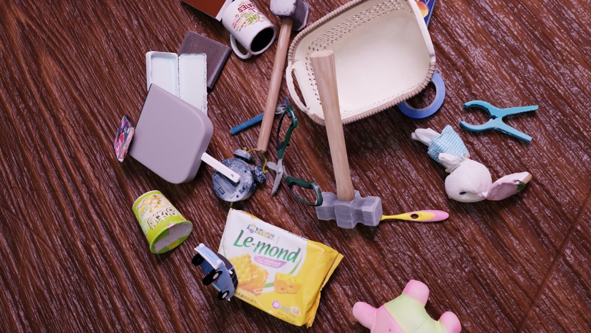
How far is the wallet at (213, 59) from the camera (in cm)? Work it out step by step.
Endpoints: (179, 48), (222, 69)
Actual span: about 10.6 cm
Span in the image = sqrt((222 - 179)^2 + (69 - 48)^2) = 48 px
Focal length: about 420 px
Distance from the camera = focal length * actual span / span in the image = 420 * 10.6 / 48 = 92.8 cm
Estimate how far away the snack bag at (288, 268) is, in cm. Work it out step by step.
Endpoints: (219, 244), (322, 289)
Actual span: about 21.9 cm
Span in the image = sqrt((322 - 219)^2 + (289 - 244)^2) = 112 px
Distance from the camera = focal length * actual span / span in the image = 420 * 21.9 / 112 = 82.1 cm
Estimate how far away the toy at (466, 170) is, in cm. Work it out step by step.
Endpoints: (411, 133), (515, 194)
Actual span: about 20.7 cm
Span in the image = sqrt((515 - 411)^2 + (194 - 133)^2) = 121 px
Distance from the camera = focal length * actual span / span in the image = 420 * 20.7 / 121 = 71.9 cm
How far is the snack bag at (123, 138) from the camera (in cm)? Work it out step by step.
Endpoints: (130, 119), (116, 157)
Actual span: about 9.0 cm
Span in the image = sqrt((130 - 116)^2 + (157 - 119)^2) = 40 px
Distance from the camera = focal length * actual span / span in the image = 420 * 9.0 / 40 = 94.5 cm
